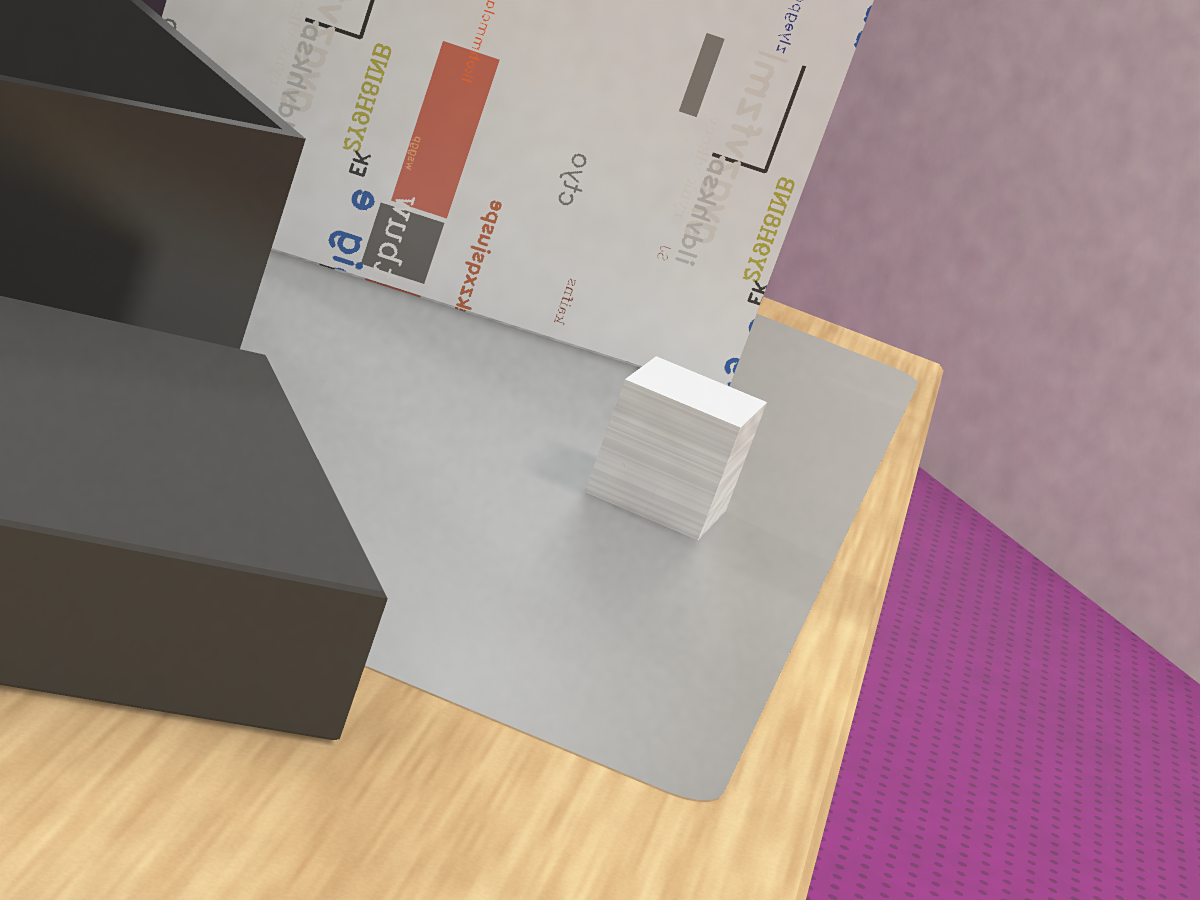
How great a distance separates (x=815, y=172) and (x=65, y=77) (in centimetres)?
384.6

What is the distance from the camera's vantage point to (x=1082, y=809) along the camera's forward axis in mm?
3071

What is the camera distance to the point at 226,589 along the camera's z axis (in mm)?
446

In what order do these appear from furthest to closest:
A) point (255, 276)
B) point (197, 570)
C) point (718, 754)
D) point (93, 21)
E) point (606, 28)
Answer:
point (606, 28) → point (93, 21) → point (255, 276) → point (718, 754) → point (197, 570)

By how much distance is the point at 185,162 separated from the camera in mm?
559

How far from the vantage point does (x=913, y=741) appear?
309.1 centimetres

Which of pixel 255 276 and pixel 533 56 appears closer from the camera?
pixel 255 276

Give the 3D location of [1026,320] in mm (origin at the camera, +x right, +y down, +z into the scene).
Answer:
(628, -191, 4000)

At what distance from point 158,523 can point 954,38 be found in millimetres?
3867

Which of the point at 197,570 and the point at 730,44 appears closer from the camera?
the point at 197,570

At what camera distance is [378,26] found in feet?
2.329

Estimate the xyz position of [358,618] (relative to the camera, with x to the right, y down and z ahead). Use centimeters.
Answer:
(-4.0, 2.8, 45.5)

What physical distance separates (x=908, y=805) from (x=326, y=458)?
238.3cm

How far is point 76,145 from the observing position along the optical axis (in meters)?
0.545

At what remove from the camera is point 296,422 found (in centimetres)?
51.9

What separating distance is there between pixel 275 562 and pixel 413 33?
289 millimetres

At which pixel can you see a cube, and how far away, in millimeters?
[675,447], 622 millimeters

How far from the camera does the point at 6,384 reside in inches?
19.13
